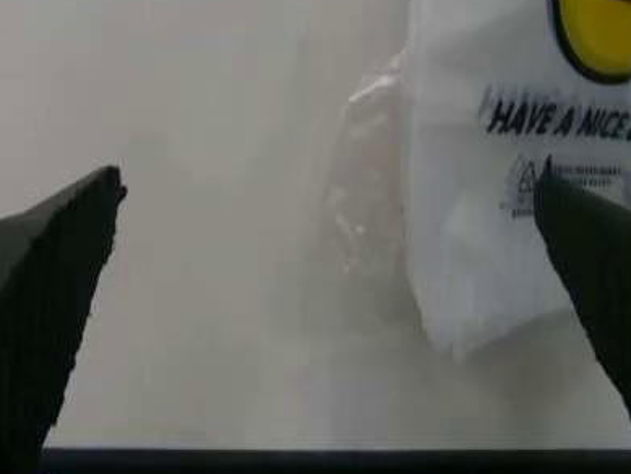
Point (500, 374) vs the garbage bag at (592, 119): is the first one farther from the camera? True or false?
true
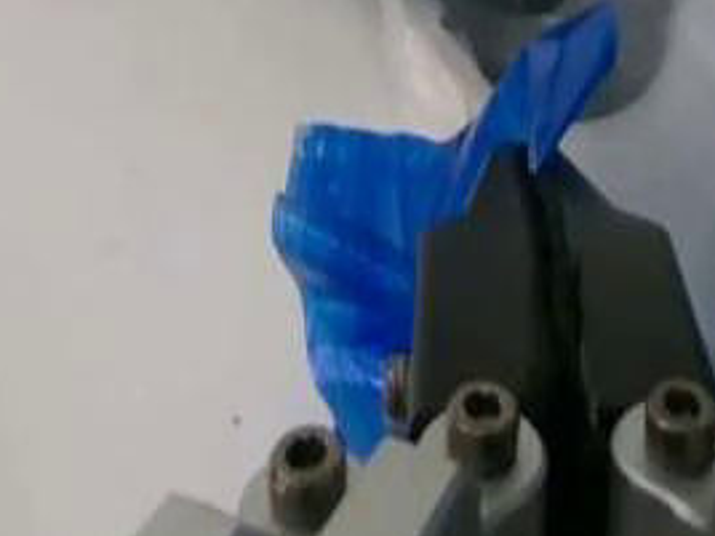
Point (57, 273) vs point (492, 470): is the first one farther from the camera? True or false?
true
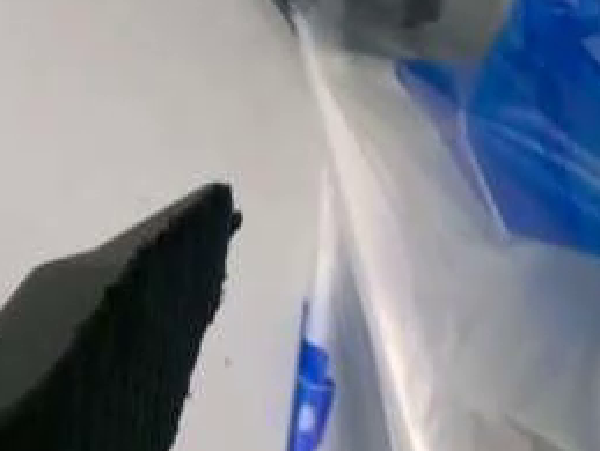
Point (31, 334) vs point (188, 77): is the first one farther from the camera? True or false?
false
